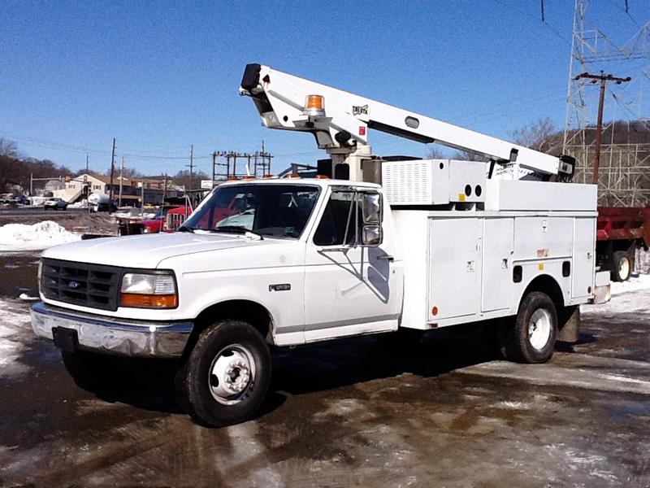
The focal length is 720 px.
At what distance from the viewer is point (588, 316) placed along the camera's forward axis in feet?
43.6

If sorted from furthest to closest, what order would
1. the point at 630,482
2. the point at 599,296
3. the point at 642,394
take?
the point at 599,296, the point at 642,394, the point at 630,482

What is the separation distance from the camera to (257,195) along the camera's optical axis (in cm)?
721

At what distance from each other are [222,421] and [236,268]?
1271 millimetres

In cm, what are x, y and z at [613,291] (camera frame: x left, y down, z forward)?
(-683, 113, 1698)

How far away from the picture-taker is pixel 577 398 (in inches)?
286

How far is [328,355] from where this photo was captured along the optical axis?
925 cm

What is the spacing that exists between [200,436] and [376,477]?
160cm

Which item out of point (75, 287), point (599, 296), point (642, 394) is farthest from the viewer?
point (599, 296)

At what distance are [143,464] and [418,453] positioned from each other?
2.06 metres

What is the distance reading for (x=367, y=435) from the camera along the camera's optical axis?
5930mm

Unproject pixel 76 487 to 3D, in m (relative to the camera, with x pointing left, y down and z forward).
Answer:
(1.65, 1.62, 4.75)

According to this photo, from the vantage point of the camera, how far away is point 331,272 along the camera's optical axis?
6.70 meters

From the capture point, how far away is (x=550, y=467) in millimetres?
5273

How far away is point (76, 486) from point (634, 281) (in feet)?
55.6

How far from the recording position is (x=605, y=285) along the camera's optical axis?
10195 millimetres

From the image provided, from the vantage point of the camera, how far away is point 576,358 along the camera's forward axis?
9.42 meters

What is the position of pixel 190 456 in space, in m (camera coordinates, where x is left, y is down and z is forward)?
(1.00, 1.59, 5.35)

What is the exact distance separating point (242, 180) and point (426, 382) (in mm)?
3015

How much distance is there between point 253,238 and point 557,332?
4.84 meters

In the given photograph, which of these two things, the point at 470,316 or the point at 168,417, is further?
the point at 470,316

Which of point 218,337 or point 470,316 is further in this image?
point 470,316

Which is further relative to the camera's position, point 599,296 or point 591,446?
point 599,296
